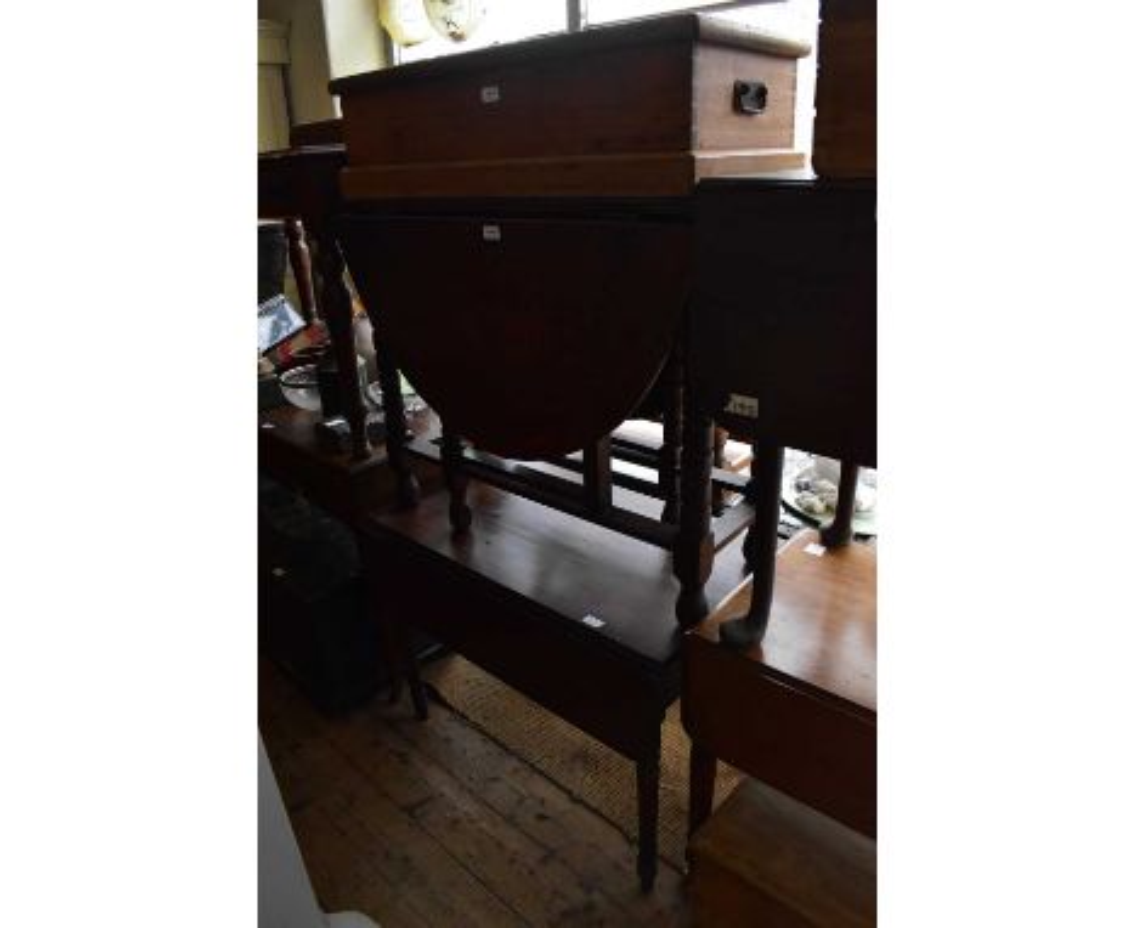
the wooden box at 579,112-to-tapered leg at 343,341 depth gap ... 0.81 meters
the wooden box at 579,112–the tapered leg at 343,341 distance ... 1.03 meters
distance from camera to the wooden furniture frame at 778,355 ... 1.51 meters
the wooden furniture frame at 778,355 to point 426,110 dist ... 0.89 meters
